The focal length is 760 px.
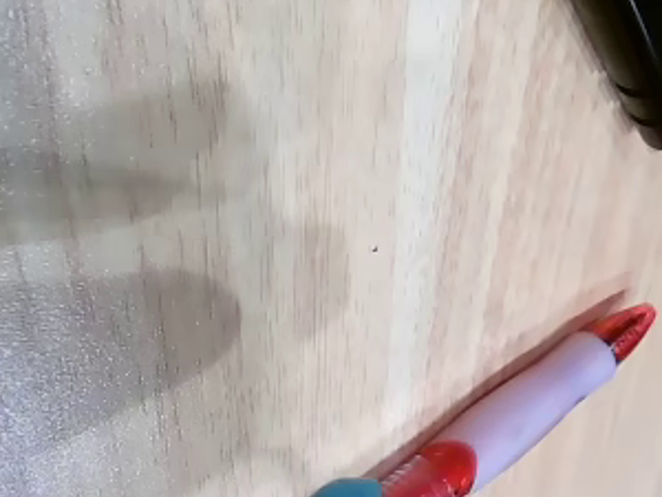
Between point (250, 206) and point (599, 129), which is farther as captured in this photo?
point (599, 129)

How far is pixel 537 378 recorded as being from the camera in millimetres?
227

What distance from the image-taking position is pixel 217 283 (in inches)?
5.88

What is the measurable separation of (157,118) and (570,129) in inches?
4.86

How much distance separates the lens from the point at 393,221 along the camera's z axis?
177mm

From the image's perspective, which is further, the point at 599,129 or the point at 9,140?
the point at 599,129

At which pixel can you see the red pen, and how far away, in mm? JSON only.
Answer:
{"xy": [524, 416], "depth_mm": 218}

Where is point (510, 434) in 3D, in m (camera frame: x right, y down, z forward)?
(0.051, 0.053, 0.214)

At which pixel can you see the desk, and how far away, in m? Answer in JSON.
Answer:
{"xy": [3, 9], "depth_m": 0.111}

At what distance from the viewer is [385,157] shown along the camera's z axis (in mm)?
168

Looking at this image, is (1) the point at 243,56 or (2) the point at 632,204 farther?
(2) the point at 632,204

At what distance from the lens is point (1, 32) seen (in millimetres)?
111

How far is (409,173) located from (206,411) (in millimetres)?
69

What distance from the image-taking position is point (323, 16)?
14.6cm

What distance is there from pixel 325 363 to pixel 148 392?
0.046 m

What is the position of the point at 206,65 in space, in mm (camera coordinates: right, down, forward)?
(-21, -31, 134)

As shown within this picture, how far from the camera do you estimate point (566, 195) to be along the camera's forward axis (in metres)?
0.219

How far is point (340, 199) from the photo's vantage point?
6.47 inches

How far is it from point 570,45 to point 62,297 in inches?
5.48
